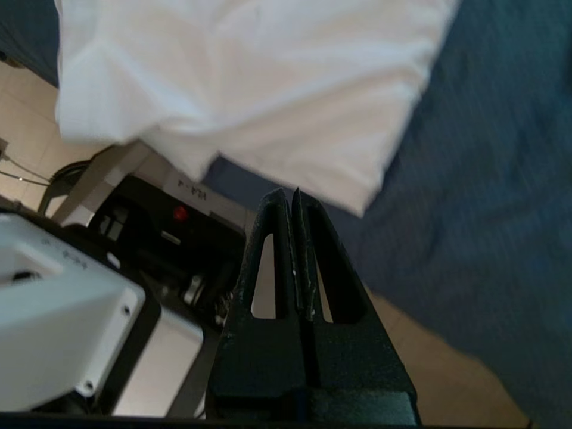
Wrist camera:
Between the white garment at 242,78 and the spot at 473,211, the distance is 23.0 cm.
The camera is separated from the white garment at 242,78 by 34.0 cm.
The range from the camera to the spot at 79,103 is 35.6 cm.
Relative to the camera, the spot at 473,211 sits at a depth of 33.7 cm.
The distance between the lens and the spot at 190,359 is 38.8 cm.
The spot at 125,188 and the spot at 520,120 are 62.1 cm apart.
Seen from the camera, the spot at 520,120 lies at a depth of 33.3 cm.
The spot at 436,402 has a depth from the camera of 85.7 cm.
